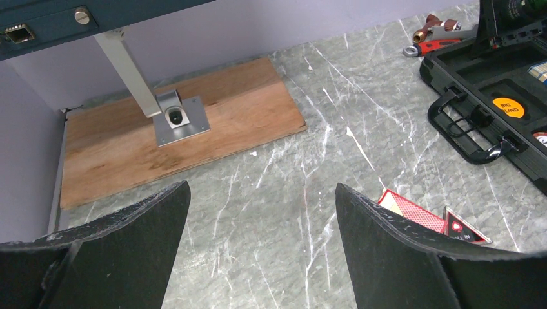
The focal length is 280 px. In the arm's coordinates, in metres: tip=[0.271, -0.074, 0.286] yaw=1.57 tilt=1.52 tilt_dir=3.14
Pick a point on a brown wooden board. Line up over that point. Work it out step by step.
Brown wooden board: at (117, 160)
Where the gripper would land: (282, 290)
Gap right in the image: about -0.292 m
Gap up in the image: about 0.211 m
Image right, in the arm's axes = (cos(yaw), sin(yaw)) = (cos(1.57), sin(1.57)) = (0.001, 1.000)
Image up, in the arm's axes = (-sin(yaw), cos(yaw)) = (-1.000, 0.001)
Move = gap right * image right + gap up * image up = -0.292 * (0.001, 1.000) + 0.211 * (-1.000, 0.001) = (-0.211, -0.292) m
Goal = tip + move = (0.271, -0.074) + (-0.211, -0.292) = (0.060, -0.366) m
Length of the move = sqrt((-0.211)^2 + (-0.292)^2) = 0.360 m
Already lined up (within 0.02 m)? 0.360 >= 0.02, so no
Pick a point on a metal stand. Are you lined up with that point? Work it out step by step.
Metal stand: at (179, 117)
Where the gripper would land: (282, 290)
Gap right in the image: about -0.177 m
Gap up in the image: about 0.275 m
Image right, in the arm's axes = (cos(yaw), sin(yaw)) = (cos(1.57), sin(1.57)) = (0.001, 1.000)
Image up, in the arm's axes = (-sin(yaw), cos(yaw)) = (-1.000, 0.001)
Move = gap right * image right + gap up * image up = -0.177 * (0.001, 1.000) + 0.275 * (-1.000, 0.001) = (-0.275, -0.177) m
Goal = tip + move = (0.271, -0.074) + (-0.275, -0.177) = (-0.004, -0.251) m
Length of the move = sqrt((-0.275)^2 + (-0.177)^2) = 0.327 m
Lined up (within 0.02 m)? 0.327 >= 0.02, so no
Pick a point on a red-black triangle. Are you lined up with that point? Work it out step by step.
Red-black triangle: at (460, 230)
Where the gripper would land: (282, 290)
Gap right in the image: about 0.255 m
Gap up in the image: about 0.073 m
Image right, in the arm's axes = (cos(yaw), sin(yaw)) = (cos(1.57), sin(1.57)) = (0.001, 1.000)
Image up, in the arm's axes = (-sin(yaw), cos(yaw)) = (-1.000, 0.001)
Move = gap right * image right + gap up * image up = 0.255 * (0.001, 1.000) + 0.073 * (-1.000, 0.001) = (-0.073, 0.255) m
Goal = tip + move = (0.271, -0.074) + (-0.073, 0.255) = (0.198, 0.181) m
Length of the move = sqrt((-0.073)^2 + 0.255^2) = 0.265 m
Lined up (within 0.02 m)? 0.265 >= 0.02, so no
